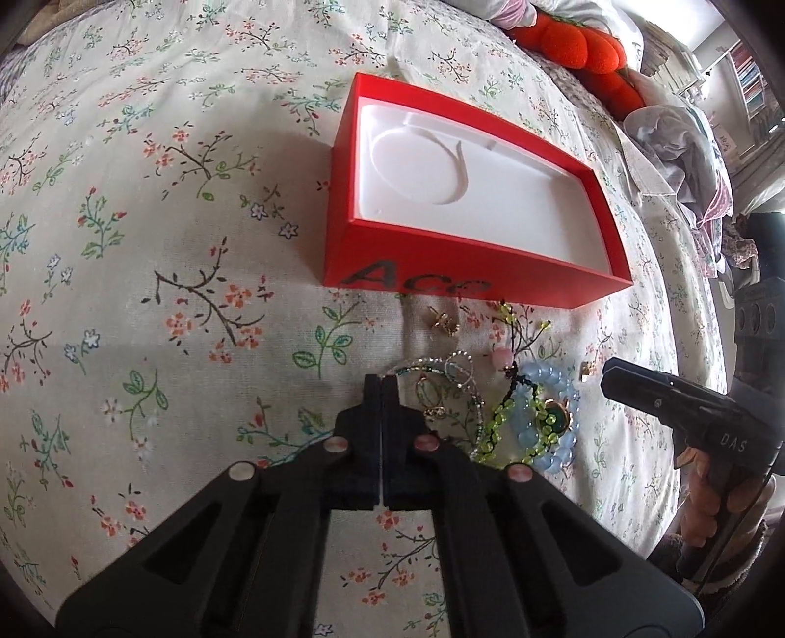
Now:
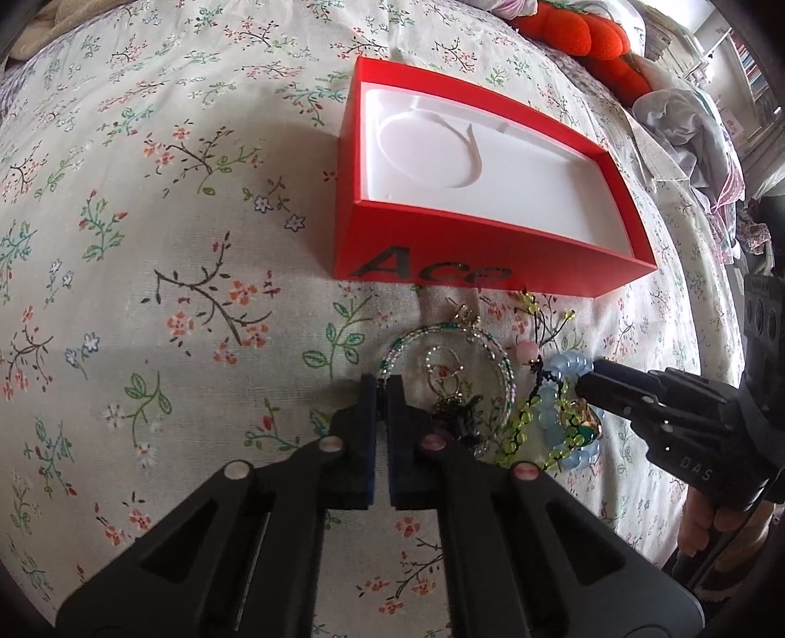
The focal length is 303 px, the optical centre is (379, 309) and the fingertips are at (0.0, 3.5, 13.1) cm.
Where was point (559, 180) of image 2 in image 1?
[543, 197]
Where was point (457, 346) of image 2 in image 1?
[437, 352]
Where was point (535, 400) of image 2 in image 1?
[509, 403]
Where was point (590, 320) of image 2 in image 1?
[570, 329]
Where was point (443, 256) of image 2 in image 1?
[427, 270]
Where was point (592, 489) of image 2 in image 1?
[566, 491]
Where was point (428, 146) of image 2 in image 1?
[417, 162]
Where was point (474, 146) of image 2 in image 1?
[462, 163]
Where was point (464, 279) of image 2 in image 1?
[446, 290]
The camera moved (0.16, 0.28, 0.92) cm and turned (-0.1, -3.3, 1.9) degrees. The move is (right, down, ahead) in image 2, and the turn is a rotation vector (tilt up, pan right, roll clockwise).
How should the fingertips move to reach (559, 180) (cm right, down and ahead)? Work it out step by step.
In image 1: (543, 197)
Lens distortion: too large to triangulate
Depth by eye: about 14.0 cm
Right of the camera: about 10.4 cm
Down from the camera: about -7.4 cm
Offset = (right, down, depth) - fingertips = (10.4, -7.4, 14.0) - (0.0, 3.5, 13.1) = (10.4, -10.9, 0.9) cm
Between the fingers? no
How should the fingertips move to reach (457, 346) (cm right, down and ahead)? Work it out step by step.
In image 1: (437, 352)
Lens distortion: small
With the camera's turn undone = (437, 352) rotated by (0.1, 3.3, -1.9) degrees = (457, 350)
Shift in y = 350 - 346 = 4 px, too small to triangulate
Depth by eye: about 13.6 cm
Right of the camera = (x - centre x) * depth / focal length = (457 - 379) * 13.6 / 303 = 3.5 cm
Down from the camera = (y - centre y) * depth / focal length = (346 - 309) * 13.6 / 303 = 1.7 cm
Offset = (right, down, depth) - fingertips = (3.5, 1.7, 13.6) - (0.0, 3.5, 13.1) = (3.5, -1.8, 0.5) cm
Between the fingers? maybe
